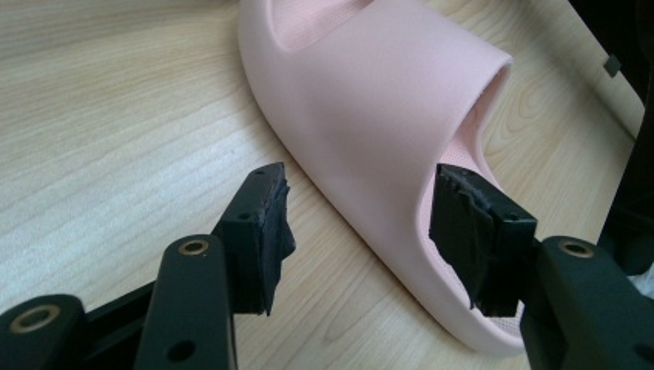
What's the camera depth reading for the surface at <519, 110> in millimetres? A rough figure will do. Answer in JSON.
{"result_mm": 302}
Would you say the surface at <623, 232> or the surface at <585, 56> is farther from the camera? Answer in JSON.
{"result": "surface at <585, 56>"}
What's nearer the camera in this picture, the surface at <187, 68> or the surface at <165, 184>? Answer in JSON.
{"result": "surface at <165, 184>"}
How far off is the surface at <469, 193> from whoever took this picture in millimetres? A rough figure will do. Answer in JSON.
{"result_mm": 87}
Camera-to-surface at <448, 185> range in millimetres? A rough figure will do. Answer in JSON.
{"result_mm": 96}
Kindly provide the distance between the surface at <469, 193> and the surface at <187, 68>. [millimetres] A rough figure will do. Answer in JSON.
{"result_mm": 150}
